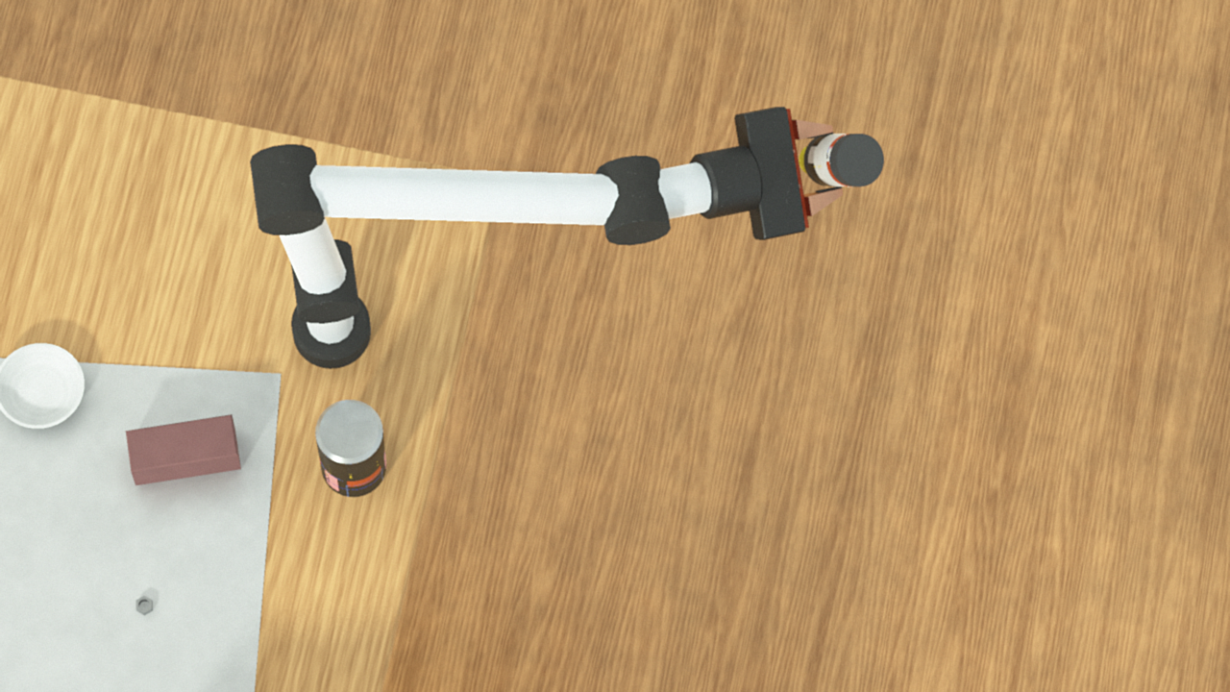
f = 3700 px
Depth to point (639, 664), please. Answer in a sentence.
In camera coordinates, point (639, 664) has a depth of 4.61m.
The bowl @ (40, 385): less than 2m from camera?
No.
How far from the camera would you say the block @ (183, 450) is? Answer in a sentence.
Seen from the camera, the block @ (183, 450) lies at a depth of 3.69m.
Give me the depth of the can @ (351, 448). Answer in a sentence.
In this image, the depth of the can @ (351, 448) is roughly 3.62m.
Which of these two is further from the camera: point (960, 473), the bottle @ (843, 160)? Answer in a sentence.
For point (960, 473) versus the bottle @ (843, 160), the deeper object is point (960, 473).
What depth would a depth sensor at the camera report for point (12, 397)? Answer in a sentence.
The distance from the camera to point (12, 397) is 3.75m.
Estimate the distance between the camera and point (47, 414). Answer in a sentence.
The camera sees point (47, 414) at a depth of 3.75m.
For this image, determine the depth of point (10, 371). Answer in a sentence.
From the lens, point (10, 371) is about 3.75m away.
